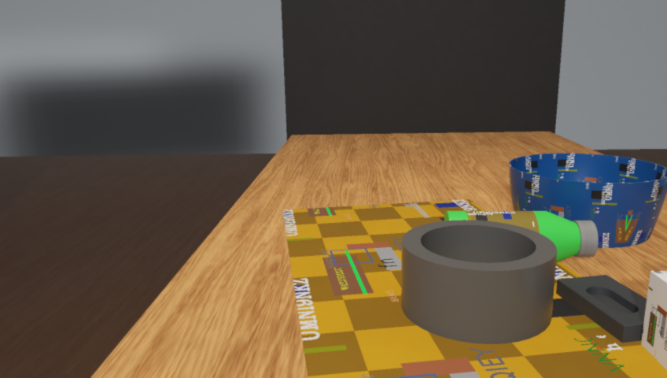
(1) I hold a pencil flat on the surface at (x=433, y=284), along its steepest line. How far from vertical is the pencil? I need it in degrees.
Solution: approximately 0°
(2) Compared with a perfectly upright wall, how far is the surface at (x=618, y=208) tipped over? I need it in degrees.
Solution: approximately 8°
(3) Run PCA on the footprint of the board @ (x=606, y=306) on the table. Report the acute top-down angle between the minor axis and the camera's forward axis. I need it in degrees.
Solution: approximately 80°
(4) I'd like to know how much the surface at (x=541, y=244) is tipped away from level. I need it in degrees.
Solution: approximately 0°
